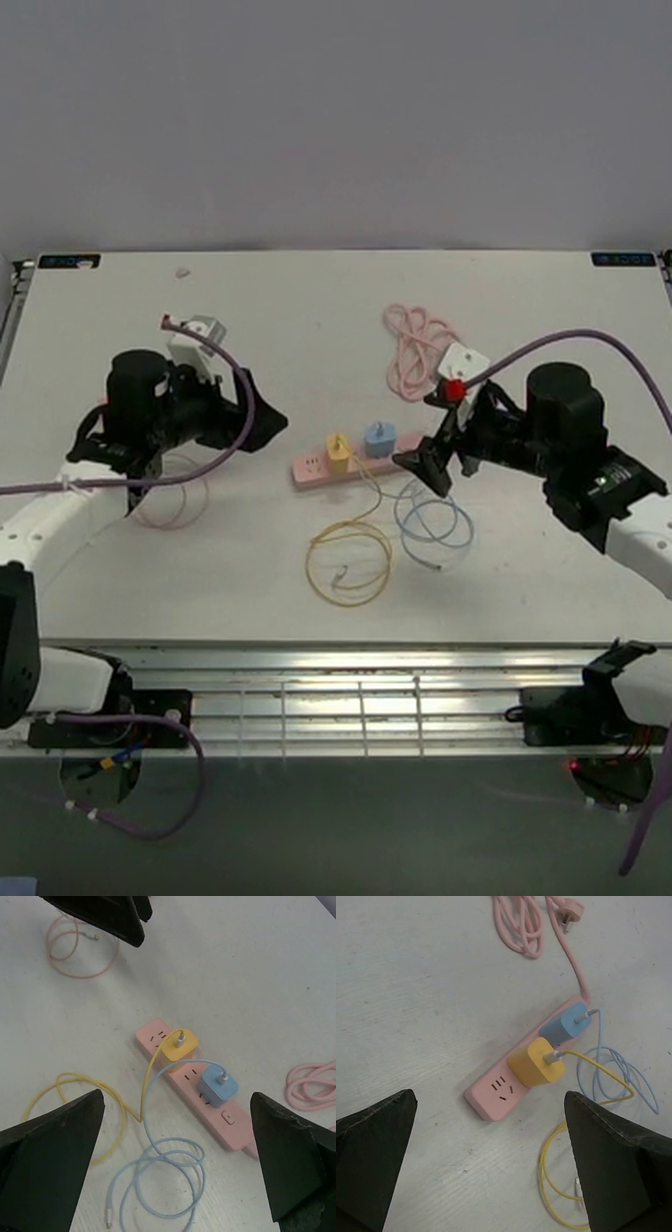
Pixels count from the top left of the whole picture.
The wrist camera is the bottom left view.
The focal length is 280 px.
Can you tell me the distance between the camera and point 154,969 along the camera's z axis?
17.57 inches

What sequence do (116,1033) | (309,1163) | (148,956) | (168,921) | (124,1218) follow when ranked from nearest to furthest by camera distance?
(309,1163) < (124,1218) < (116,1033) < (148,956) < (168,921)

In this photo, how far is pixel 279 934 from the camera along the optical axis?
501 millimetres

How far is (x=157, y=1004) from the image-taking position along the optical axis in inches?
16.57

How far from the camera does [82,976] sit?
430 millimetres

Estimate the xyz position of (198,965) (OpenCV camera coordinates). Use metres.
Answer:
(0.051, -0.164, 0.456)

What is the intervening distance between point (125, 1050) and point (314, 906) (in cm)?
49.7

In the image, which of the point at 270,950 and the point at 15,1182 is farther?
the point at 270,950

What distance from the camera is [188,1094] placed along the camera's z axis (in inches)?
13.42

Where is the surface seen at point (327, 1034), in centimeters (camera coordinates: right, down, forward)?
(25.8, -4.8, 42.3)

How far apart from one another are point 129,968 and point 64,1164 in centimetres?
38.7

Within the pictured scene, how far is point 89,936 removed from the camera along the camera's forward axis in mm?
462

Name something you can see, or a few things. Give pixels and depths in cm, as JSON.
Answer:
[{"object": "strip", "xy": [233, 1126], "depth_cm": 32.8}]

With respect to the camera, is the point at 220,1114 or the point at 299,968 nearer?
the point at 220,1114

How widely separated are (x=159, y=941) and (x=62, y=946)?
0.158 meters

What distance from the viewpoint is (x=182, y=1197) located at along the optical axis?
31.8cm

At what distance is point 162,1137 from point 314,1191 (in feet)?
0.922

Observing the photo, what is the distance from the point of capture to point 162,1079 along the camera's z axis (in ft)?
1.229
